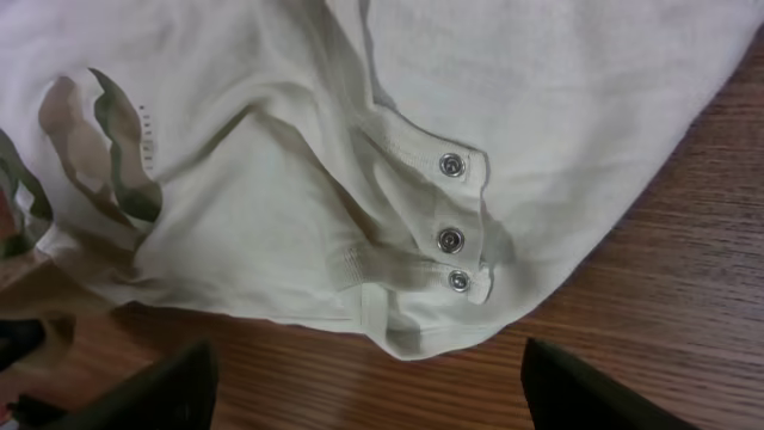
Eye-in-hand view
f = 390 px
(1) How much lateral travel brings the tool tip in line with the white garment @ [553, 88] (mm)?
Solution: 56 mm right.
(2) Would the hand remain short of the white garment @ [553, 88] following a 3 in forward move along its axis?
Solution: no
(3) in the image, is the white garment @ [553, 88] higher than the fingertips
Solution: Yes.
